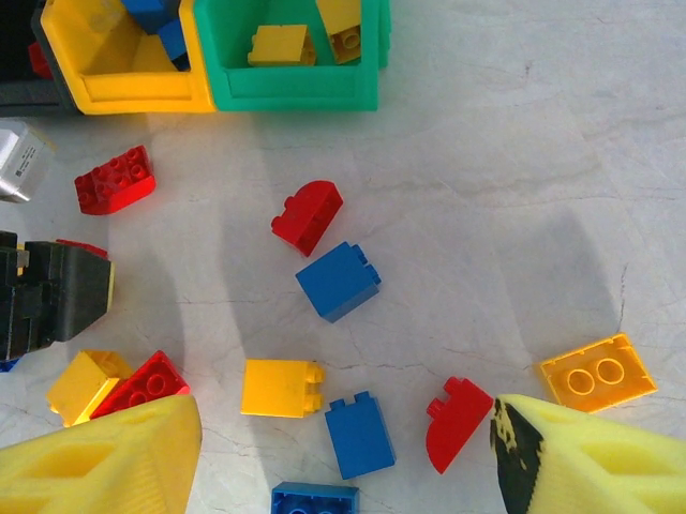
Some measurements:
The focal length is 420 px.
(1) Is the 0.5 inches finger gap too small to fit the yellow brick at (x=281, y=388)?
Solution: Yes
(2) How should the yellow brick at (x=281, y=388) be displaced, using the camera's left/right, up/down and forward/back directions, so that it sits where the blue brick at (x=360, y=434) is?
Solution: Right: 1.8 inches, then down: 1.1 inches, then forward: 0.0 inches
